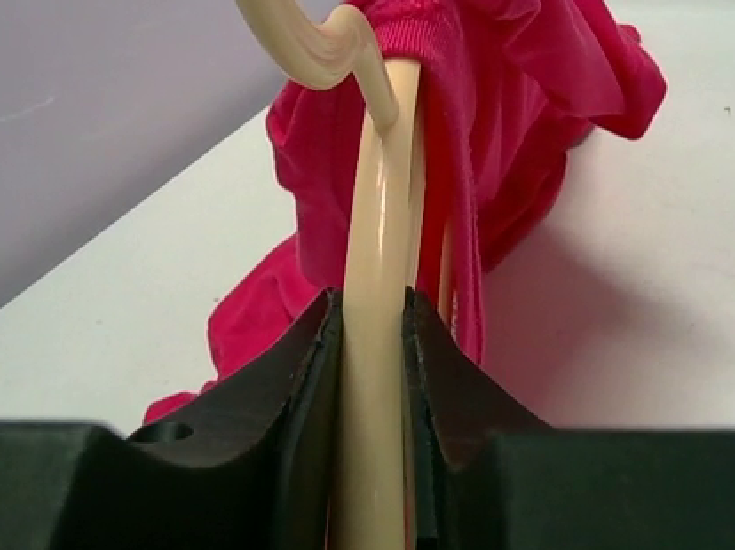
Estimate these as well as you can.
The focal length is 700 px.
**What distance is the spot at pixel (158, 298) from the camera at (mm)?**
About 602 millimeters

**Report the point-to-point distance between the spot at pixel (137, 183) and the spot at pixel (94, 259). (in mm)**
About 125 millimeters

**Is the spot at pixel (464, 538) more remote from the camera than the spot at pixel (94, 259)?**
No

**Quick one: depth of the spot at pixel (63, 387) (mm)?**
About 562 millimeters

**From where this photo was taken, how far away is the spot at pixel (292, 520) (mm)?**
About 77 millimeters

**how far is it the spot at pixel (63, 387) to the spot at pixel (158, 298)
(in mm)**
About 100 millimeters

